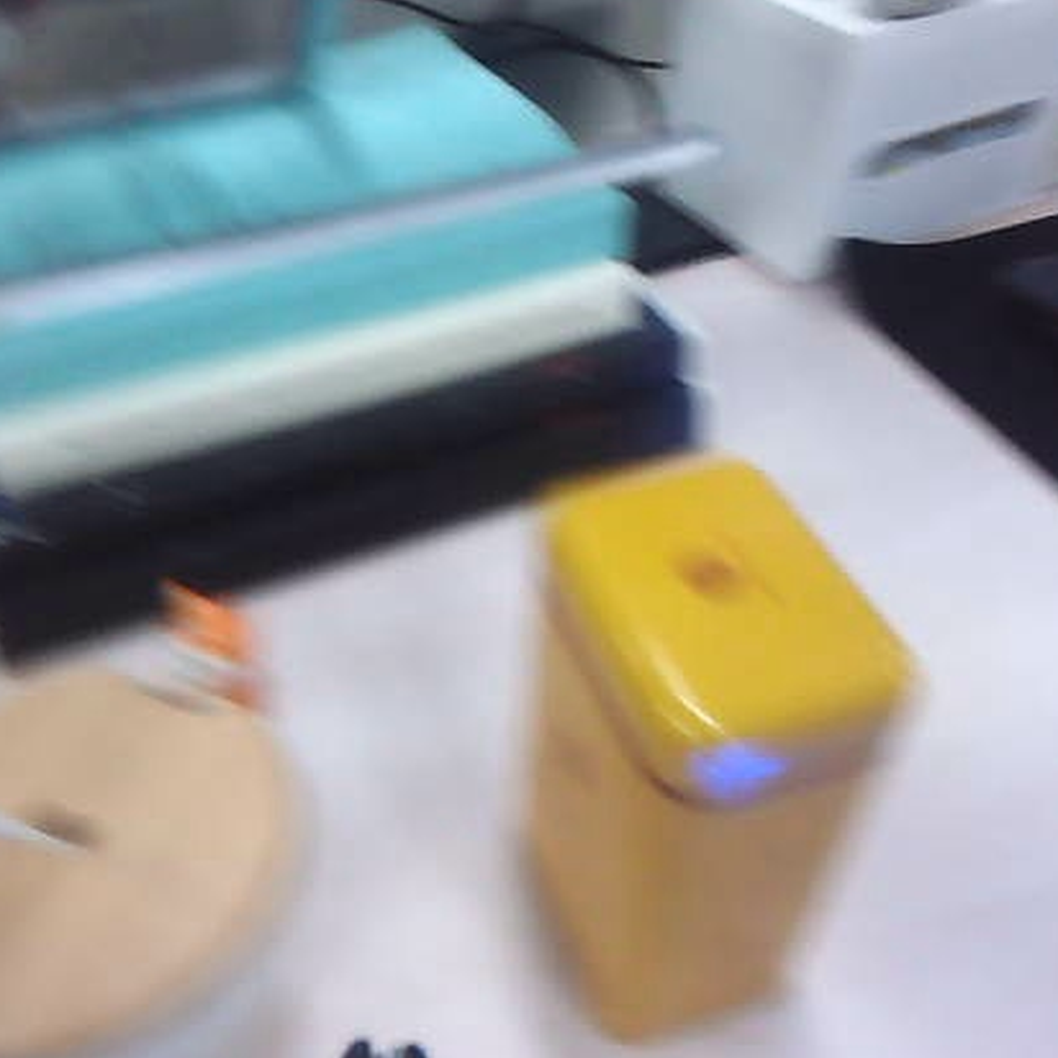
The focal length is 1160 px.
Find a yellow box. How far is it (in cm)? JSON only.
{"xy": [725, 681], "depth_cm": 23.1}
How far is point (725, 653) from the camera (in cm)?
23.6
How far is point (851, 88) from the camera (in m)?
0.514
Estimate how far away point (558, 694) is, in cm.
29.1
